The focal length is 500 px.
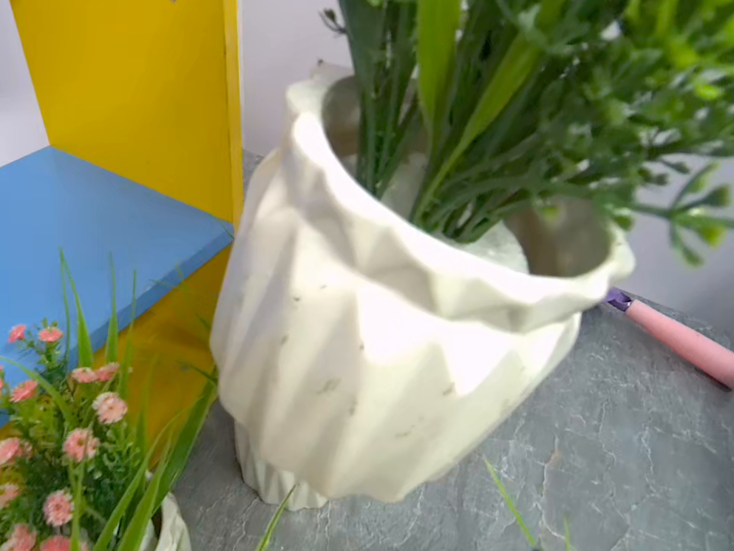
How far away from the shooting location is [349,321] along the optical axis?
10.6cm

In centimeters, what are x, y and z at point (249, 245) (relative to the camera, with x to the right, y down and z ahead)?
(-3.0, -0.7, 12.1)

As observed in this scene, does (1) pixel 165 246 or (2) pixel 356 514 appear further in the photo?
(2) pixel 356 514

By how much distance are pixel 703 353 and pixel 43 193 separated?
56.4cm

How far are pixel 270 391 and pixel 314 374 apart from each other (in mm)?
17

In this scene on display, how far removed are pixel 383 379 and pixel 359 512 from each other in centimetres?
27.5

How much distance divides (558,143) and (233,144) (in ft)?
0.810

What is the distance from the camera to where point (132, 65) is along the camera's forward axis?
0.306m

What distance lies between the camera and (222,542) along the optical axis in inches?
12.37

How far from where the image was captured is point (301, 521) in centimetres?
33.5

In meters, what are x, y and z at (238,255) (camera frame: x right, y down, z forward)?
(-0.034, -0.005, 0.127)

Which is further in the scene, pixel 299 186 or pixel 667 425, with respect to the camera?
pixel 667 425

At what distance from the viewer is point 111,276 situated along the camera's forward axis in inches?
10.99

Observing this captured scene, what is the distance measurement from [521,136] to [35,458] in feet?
0.620

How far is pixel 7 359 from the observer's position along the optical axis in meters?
0.222

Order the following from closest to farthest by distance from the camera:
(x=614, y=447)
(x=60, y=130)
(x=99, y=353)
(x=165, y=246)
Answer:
(x=99, y=353)
(x=165, y=246)
(x=60, y=130)
(x=614, y=447)

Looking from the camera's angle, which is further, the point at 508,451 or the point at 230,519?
the point at 508,451

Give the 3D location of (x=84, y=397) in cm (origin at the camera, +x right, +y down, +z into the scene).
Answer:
(-12.1, 4.9, 19.4)

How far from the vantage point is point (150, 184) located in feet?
1.160

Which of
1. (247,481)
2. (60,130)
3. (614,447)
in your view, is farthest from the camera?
(614,447)

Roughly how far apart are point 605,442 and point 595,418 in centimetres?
2.1

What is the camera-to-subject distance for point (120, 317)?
0.846ft

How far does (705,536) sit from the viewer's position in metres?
0.381
